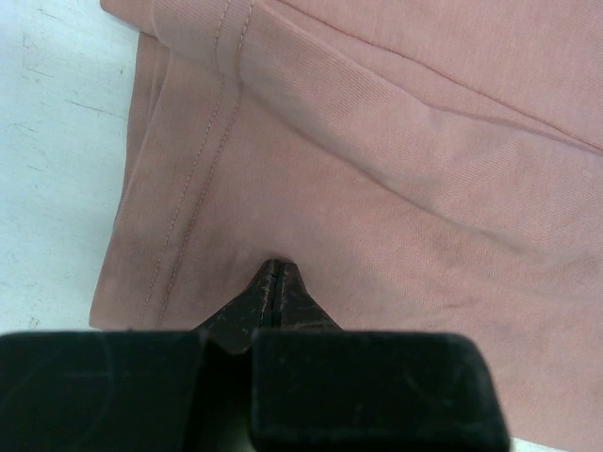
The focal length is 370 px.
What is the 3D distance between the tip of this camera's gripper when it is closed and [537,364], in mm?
115

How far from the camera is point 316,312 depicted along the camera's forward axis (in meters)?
0.093

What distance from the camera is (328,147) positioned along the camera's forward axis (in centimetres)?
13.2

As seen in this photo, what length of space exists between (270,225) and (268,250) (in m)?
0.010

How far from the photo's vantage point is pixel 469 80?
0.127 m

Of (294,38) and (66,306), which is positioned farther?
(66,306)

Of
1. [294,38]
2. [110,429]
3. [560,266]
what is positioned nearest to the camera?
[110,429]

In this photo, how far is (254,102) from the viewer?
0.131 m

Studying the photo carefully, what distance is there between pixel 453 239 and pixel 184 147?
10.7cm

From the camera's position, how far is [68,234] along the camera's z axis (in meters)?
0.146

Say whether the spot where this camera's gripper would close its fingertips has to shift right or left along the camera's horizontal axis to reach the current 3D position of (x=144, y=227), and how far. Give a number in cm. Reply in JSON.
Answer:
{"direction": "left", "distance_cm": 5.2}

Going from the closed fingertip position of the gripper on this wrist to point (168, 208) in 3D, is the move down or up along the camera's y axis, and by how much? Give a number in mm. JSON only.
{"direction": "up", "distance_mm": 25}

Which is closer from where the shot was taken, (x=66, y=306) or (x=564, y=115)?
(x=564, y=115)

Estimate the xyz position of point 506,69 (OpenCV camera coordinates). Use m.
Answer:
(0.074, -0.056, 0.127)

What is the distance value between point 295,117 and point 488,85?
68mm

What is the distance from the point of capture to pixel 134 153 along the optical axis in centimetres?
13.6

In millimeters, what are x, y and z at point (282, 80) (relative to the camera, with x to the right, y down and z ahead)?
(-4, -48, 119)

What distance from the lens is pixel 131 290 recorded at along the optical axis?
0.484ft

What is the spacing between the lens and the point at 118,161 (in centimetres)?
13.8

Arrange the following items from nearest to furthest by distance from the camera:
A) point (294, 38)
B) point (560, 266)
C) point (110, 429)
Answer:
point (110, 429)
point (294, 38)
point (560, 266)

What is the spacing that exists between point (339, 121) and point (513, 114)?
0.209 ft

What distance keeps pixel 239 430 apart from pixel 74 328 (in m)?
0.126

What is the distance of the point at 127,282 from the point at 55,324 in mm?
42

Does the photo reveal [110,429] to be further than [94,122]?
No

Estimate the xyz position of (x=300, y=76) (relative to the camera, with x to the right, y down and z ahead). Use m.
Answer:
(0.002, -0.049, 0.119)

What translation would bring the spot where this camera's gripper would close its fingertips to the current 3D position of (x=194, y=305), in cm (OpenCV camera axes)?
(-3.5, 1.4, 0.0)

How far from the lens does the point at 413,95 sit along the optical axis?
0.128 meters
